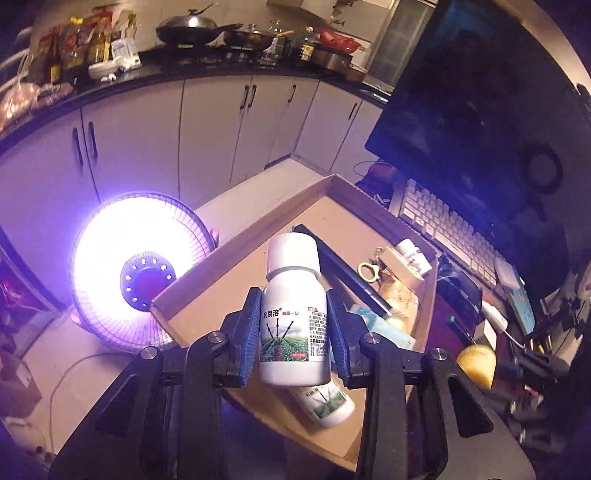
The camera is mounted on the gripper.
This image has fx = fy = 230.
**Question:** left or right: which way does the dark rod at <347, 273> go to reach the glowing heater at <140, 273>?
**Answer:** Left

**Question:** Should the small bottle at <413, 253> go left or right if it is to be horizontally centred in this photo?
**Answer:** Left

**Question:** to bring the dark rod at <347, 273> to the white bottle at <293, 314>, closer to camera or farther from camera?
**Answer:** Closer

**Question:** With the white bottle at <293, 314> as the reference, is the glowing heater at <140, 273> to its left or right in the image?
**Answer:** Left

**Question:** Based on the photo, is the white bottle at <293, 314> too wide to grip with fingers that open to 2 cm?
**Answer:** Yes

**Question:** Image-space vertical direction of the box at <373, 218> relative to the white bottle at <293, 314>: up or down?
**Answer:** Up

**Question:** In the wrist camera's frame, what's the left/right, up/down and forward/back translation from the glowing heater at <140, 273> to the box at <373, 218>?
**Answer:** Right by 48.4 cm; up by 11.1 cm; back by 13.5 cm

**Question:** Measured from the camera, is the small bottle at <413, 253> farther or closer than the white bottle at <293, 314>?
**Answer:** Farther

